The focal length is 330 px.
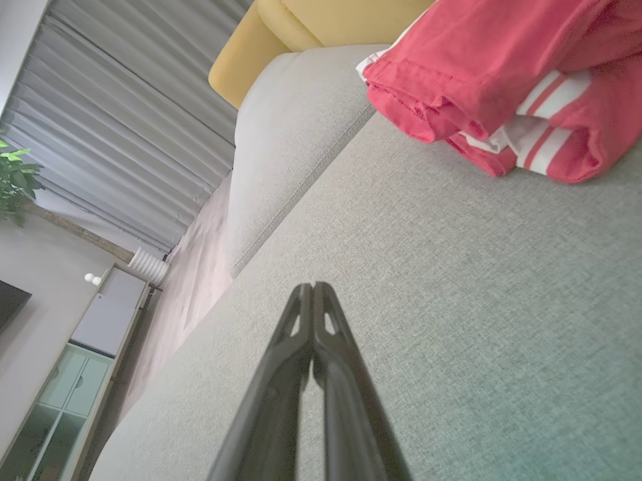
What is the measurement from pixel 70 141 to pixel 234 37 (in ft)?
6.88

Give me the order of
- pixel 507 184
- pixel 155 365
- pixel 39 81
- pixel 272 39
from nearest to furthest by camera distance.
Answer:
pixel 507 184, pixel 155 365, pixel 272 39, pixel 39 81

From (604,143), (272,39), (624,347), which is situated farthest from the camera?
(272,39)

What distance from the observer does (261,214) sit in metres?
0.65

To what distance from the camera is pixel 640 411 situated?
0.10 meters

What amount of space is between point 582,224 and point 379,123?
0.888 feet

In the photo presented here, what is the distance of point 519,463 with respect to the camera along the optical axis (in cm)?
11.9

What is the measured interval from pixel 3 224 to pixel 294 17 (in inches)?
118.41

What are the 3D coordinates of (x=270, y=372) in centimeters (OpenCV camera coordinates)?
(-1.1, 2.8, 6.8)

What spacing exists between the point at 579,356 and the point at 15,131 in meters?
4.43

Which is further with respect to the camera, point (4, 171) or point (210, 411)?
point (4, 171)

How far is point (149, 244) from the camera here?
153.21 inches

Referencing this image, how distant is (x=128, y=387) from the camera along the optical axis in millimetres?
2142

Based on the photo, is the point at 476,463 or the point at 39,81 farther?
the point at 39,81

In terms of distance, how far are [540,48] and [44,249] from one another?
3.70m

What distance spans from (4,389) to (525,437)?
285.4 centimetres

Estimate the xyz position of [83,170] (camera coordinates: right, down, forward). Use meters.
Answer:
(-2.491, -0.737, 3.406)

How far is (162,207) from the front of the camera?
374.9 centimetres

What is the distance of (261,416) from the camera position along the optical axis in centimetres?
5.9

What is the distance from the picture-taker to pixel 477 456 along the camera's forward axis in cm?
13.0

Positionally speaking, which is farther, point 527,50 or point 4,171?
point 4,171

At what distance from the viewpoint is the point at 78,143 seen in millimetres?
3289

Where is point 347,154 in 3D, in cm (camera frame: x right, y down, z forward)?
(3.1, -10.3, 40.7)
